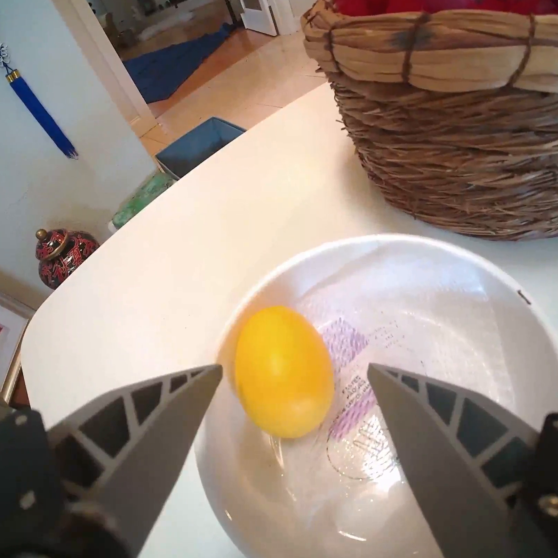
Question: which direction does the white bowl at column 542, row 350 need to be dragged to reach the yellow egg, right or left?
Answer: left

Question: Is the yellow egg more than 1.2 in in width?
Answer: yes

